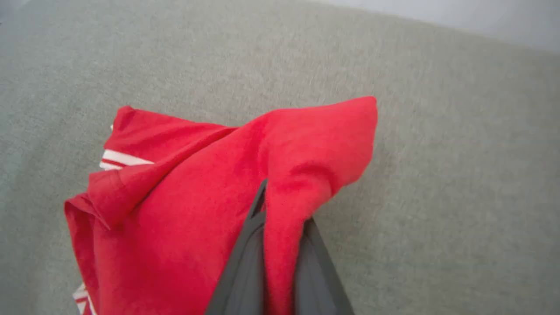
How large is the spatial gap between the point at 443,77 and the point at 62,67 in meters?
0.447

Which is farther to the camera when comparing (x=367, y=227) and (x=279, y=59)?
(x=279, y=59)

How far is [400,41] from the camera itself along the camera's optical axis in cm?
26.1

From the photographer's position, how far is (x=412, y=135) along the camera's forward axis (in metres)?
0.198

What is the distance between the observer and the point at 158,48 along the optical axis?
259mm

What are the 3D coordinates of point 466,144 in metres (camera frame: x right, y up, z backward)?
(0.172, 0.012, -0.193)

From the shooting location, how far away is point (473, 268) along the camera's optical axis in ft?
0.495

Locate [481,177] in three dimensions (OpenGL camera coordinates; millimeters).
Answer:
(173, -18, -178)

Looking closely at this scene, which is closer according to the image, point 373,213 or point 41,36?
point 373,213

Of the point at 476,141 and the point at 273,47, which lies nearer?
the point at 476,141

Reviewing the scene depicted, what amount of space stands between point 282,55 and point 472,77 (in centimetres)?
21.5

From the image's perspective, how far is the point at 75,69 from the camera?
24.7 cm

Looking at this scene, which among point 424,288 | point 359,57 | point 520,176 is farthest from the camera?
point 359,57

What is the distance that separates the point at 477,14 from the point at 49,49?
0.649 m

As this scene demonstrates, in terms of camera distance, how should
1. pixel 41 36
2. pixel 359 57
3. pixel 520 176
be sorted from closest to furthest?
pixel 520 176 < pixel 359 57 < pixel 41 36

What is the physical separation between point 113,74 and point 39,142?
0.102 metres

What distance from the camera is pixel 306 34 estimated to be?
0.267 m

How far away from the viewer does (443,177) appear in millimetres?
180

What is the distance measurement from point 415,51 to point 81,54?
412 mm

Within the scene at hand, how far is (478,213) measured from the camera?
166 millimetres

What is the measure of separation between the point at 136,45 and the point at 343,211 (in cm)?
30.5

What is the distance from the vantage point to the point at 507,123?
20.3 cm

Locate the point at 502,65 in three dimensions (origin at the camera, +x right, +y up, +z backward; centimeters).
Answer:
(26.9, 11.0, -24.5)
